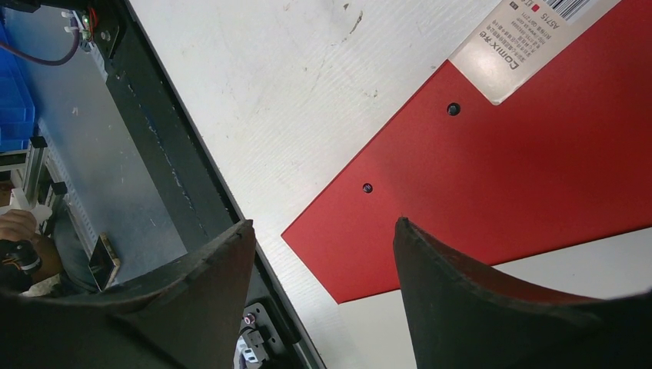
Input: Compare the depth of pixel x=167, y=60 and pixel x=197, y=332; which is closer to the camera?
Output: Pixel x=197, y=332.
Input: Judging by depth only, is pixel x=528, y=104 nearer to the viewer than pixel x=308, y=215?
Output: Yes.
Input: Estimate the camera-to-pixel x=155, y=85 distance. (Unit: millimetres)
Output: Its depth is about 436 mm.
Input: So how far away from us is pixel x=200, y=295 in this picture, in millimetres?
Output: Close to 85 mm.
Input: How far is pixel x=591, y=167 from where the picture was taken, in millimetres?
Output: The camera is 178 mm from pixel x=591, y=167.
